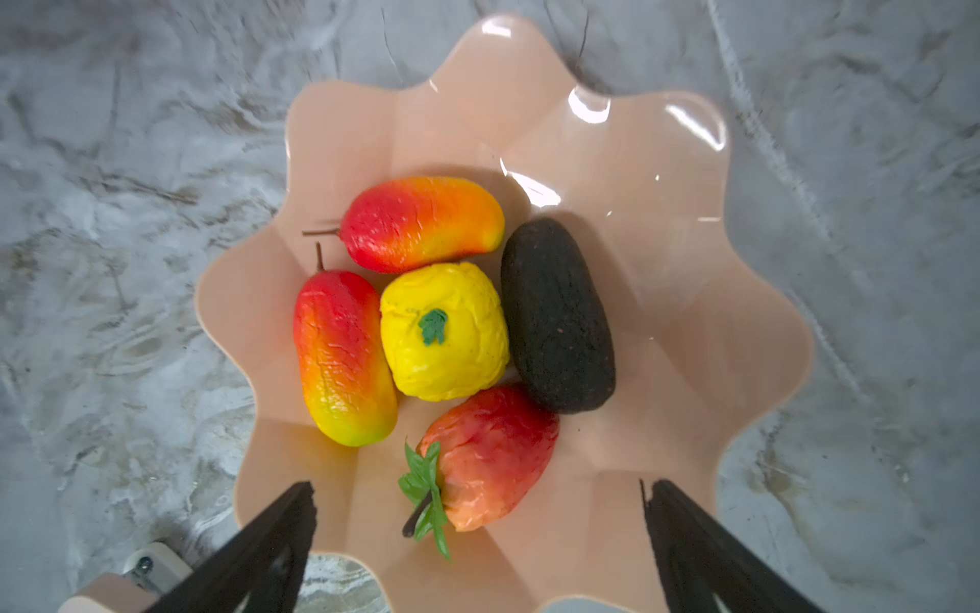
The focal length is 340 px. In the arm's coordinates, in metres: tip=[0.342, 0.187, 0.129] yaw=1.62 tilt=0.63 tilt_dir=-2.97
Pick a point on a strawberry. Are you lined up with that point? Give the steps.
Strawberry: at (490, 455)
Going straight down, the gripper lands at: (496, 454)
Gap right in the picture ≈ -0.002 m
Gap up in the picture ≈ 0.000 m
Picture right, in the arm's axes = (cos(yaw), sin(yaw)) = (cos(1.62), sin(1.62)) = (-0.049, 0.999)
Picture up, in the arm's axes = (-sin(yaw), cos(yaw)) = (-0.999, -0.049)
Move = gap right × picture right + gap up × picture up = -0.002 × (-0.049, 0.999) + 0.000 × (-0.999, -0.049) = (0.000, -0.002) m
Goal = tip + move = (0.342, 0.187) + (0.000, -0.002) = (0.342, 0.185) m
Distance to move = √(0.000² + (-0.002)²) = 0.002 m
Lined up (within 0.02 m)? 0.002 < 0.02, so yes
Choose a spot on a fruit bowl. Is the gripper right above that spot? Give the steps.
Fruit bowl: at (689, 372)
Going straight down, the gripper lands at: (496, 454)
Gap right in the picture ≈ 0.090 m
Gap up in the picture ≈ 0.033 m
Picture right, in the arm's axes = (cos(yaw), sin(yaw)) = (cos(1.62), sin(1.62)) = (-0.049, 0.999)
Picture up, in the arm's axes = (-sin(yaw), cos(yaw)) = (-0.999, -0.049)
Move = gap right × picture right + gap up × picture up = 0.090 × (-0.049, 0.999) + 0.033 × (-0.999, -0.049) = (-0.037, 0.088) m
Goal = tip + move = (0.342, 0.187) + (-0.037, 0.088) = (0.305, 0.275) m
Distance to move = √((-0.037)² + 0.088²) = 0.095 m
Lined up (within 0.02 m)? 0.095 ≥ 0.02, so no
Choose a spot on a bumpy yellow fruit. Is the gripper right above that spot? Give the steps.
Bumpy yellow fruit: at (442, 332)
Going straight down, the gripper lands at: (496, 454)
Gap right in the picture ≈ -0.023 m
Gap up in the picture ≈ 0.048 m
Picture right, in the arm's axes = (cos(yaw), sin(yaw)) = (cos(1.62), sin(1.62)) = (-0.049, 0.999)
Picture up, in the arm's axes = (-sin(yaw), cos(yaw)) = (-0.999, -0.049)
Move = gap right × picture right + gap up × picture up = -0.023 × (-0.049, 0.999) + 0.048 × (-0.999, -0.049) = (-0.047, -0.025) m
Goal = tip + move = (0.342, 0.187) + (-0.047, -0.025) = (0.295, 0.162) m
Distance to move = √((-0.047)² + (-0.025)²) = 0.053 m
Lined up (within 0.02 m)? 0.053 ≥ 0.02, so no
